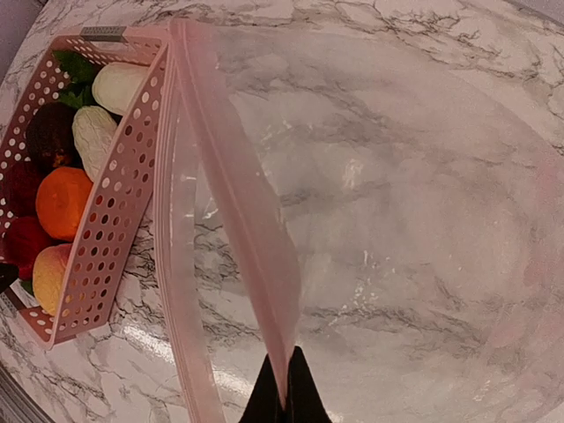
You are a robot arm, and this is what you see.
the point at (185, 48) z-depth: 30 centimeters
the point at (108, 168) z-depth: 21 centimeters
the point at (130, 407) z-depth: 26 centimeters
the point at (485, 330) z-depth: 20 centimeters
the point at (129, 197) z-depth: 24 centimeters
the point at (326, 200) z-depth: 24 centimeters
